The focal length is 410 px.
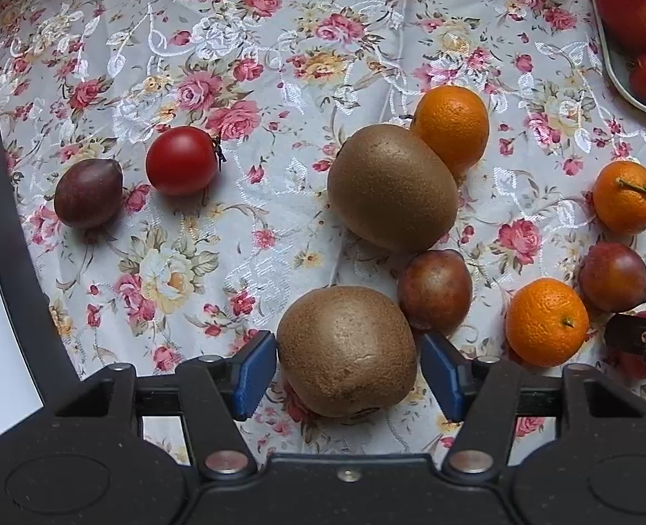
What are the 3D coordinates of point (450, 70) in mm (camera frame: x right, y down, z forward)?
(72, -110, 212)

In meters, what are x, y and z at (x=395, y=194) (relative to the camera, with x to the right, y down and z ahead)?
(0.028, -0.026, 0.157)

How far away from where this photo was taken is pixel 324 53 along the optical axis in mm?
214

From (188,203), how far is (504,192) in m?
0.16

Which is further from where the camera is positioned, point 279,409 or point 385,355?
point 279,409

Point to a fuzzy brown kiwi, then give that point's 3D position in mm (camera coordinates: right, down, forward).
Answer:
(346, 350), at (8, 32, 146)

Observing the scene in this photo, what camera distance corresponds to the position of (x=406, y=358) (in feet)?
0.50

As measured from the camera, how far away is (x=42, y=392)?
14.4 cm

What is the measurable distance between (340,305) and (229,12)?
0.642 ft

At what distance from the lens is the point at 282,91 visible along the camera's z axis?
0.688 feet

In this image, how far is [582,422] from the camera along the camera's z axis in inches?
2.50

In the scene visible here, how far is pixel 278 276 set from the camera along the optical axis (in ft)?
0.63

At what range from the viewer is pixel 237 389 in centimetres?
10.1

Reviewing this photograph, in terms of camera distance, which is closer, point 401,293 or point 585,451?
point 585,451

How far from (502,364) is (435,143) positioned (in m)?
0.11

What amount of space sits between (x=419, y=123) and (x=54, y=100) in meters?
0.23

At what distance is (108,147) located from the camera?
206 millimetres

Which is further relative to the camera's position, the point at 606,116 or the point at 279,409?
the point at 606,116

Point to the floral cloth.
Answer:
[247,46]
